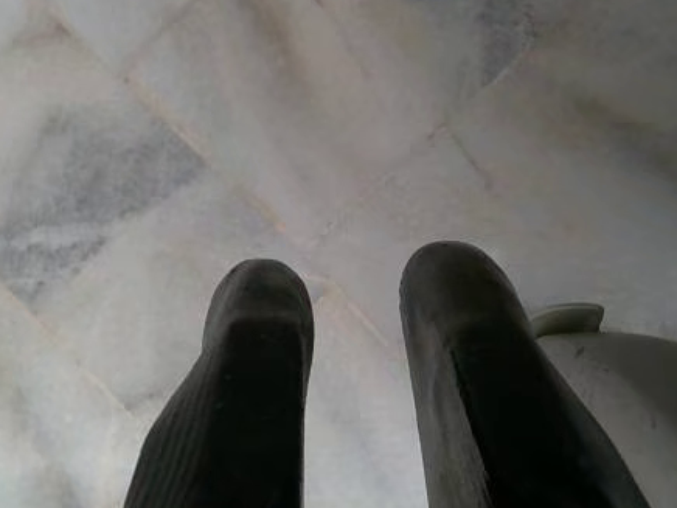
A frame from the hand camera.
What depth would a depth sensor at the camera report for point (592, 86)?
60.8 cm.

What depth would a depth sensor at the camera report for point (674, 292)?
61.3 cm.

What depth would a depth sensor at the camera report for point (90, 249)?
65.9 cm.

What depth would a depth sensor at the camera report for point (75, 128)?
64.9 cm.

